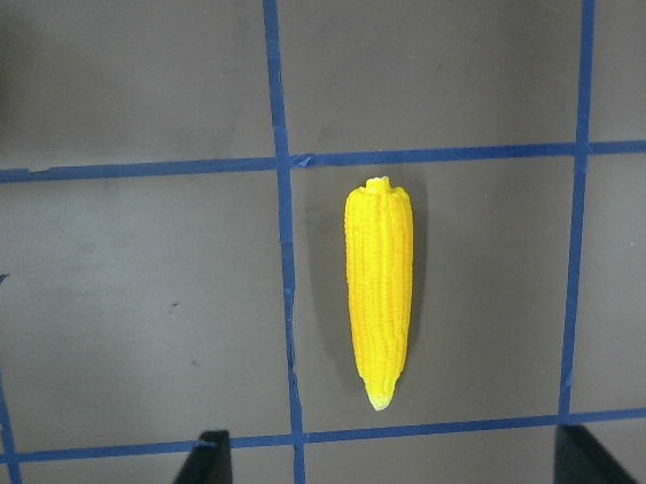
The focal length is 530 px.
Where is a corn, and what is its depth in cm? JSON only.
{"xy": [379, 228], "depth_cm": 37.9}
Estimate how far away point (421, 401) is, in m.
0.465
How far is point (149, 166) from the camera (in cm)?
40.1
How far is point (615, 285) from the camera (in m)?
0.450
